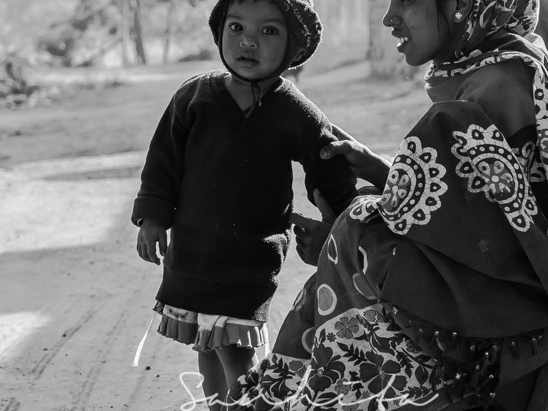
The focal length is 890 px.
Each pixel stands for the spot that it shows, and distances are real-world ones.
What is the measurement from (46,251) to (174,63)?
25191 millimetres

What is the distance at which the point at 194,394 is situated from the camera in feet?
10.2

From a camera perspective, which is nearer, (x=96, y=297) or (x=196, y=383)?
(x=196, y=383)

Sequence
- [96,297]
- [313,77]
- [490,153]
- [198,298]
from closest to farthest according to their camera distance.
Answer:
[490,153] → [198,298] → [96,297] → [313,77]

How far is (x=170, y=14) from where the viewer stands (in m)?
41.8

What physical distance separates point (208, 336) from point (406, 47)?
0.94 m

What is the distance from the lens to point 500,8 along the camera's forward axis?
7.38 feet

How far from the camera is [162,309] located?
99.3 inches

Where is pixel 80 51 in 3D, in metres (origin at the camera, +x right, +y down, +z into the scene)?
(-9.53, -7.61, 44.11)

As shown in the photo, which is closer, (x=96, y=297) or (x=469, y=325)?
(x=469, y=325)

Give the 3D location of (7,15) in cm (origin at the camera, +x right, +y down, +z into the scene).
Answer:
(-1946, -1389, 6544)

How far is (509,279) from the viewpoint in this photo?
208 cm

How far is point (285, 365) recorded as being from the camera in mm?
2370

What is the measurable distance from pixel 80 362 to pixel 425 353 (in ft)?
5.43

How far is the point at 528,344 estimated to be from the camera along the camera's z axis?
6.95ft

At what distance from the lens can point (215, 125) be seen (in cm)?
245

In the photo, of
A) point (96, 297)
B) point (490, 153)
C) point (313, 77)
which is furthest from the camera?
point (313, 77)

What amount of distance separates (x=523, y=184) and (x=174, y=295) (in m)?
0.99

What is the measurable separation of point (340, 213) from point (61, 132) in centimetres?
952

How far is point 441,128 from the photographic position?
208 cm

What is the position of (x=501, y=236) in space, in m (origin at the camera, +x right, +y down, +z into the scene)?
(0.54, 0.07, 2.08)

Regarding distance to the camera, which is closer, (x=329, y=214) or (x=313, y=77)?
(x=329, y=214)

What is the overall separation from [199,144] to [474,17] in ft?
2.68
